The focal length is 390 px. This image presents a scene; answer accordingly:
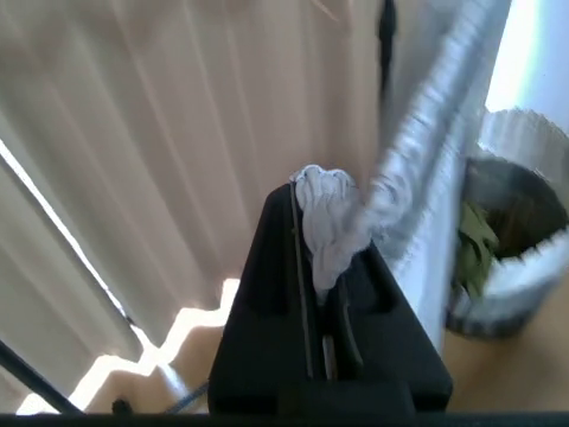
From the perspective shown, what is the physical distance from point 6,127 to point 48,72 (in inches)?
4.58

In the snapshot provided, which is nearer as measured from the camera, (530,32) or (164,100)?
(164,100)

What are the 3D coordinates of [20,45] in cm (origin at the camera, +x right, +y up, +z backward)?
(-42.0, 26.7, -59.8)

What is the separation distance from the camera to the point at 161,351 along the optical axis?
42.83 inches

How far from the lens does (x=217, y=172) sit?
35.81 inches

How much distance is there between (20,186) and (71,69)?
0.779 ft

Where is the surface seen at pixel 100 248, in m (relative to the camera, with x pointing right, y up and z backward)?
(-0.414, -0.078, -0.855)

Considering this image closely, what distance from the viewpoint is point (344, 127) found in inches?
41.19

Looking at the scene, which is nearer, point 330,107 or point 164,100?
point 164,100

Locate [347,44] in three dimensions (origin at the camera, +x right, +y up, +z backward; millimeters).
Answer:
(151, 403, -914)

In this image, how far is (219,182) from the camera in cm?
92.8

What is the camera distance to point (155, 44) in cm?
69.8

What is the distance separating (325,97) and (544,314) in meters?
0.830

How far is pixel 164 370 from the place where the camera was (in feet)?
3.469

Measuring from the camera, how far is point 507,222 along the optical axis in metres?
1.156

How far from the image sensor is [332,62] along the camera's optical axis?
3.023 ft

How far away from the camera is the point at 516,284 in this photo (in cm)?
73.0

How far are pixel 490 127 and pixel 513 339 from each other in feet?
1.851

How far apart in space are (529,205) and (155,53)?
1.026 meters

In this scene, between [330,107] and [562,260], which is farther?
[330,107]

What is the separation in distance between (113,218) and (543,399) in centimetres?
107.6
